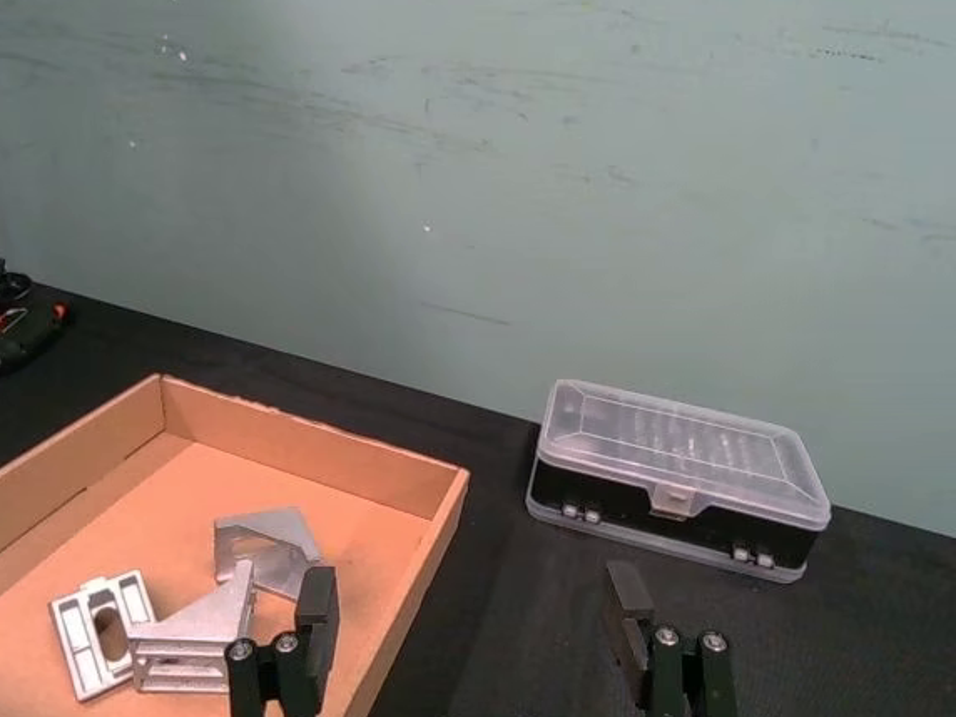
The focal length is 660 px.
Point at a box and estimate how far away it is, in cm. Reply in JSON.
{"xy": [691, 482], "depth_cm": 35.4}
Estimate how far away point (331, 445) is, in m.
0.375
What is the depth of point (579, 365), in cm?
73.9
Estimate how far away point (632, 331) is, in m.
0.702
